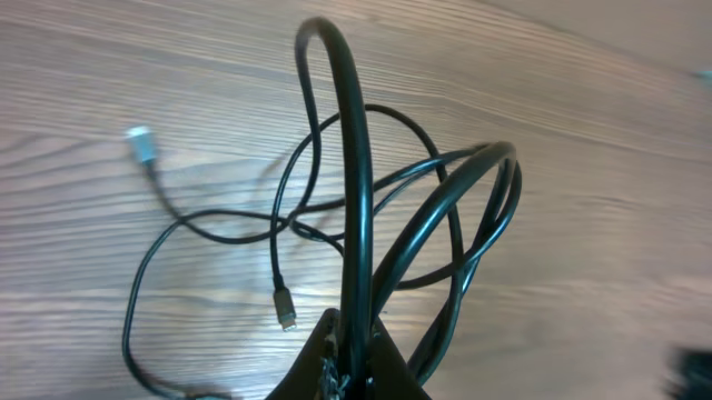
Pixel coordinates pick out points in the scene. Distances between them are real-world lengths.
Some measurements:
| Euclidean point column 555, row 369–point column 377, row 237 | 11.5in |
| point column 428, row 48 camera depth | 17.5in |
| greater camera distance (point column 528, row 276, point column 250, row 296) | point column 528, row 276 |
| distance camera to point column 466, row 26 | 18.7in |
| camera depth of point column 555, row 369 | 17.6in |
| distance from camera to point column 397, row 50 | 16.8in |
